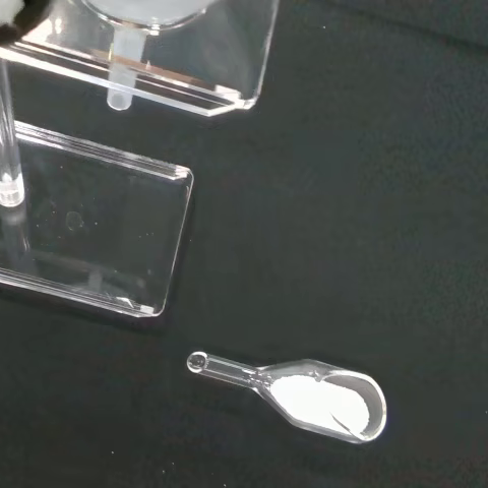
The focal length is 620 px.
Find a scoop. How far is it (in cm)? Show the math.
Position in the image: (323, 399)
Edge pixels: (187, 359), (385, 416)
Apparent span = √((385 - 187)² + (416 - 359)²) = 206 px
True span ≈ 10.8 cm
Distance = focal length · true span / apparent span = 620 · 10.8 / 206 = 32.5 cm
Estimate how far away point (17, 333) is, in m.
0.33
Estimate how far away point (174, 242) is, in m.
0.36
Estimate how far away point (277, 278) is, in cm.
36.6
